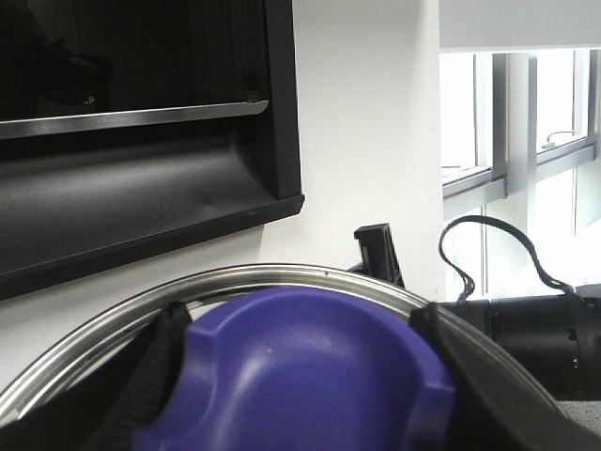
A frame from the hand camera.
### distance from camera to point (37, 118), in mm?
~343 mm.

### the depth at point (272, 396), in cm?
~9 cm.

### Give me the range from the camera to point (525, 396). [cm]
~8 cm.

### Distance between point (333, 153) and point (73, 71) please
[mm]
~351 mm.

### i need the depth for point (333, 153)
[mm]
~644 mm.

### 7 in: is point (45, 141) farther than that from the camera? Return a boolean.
True

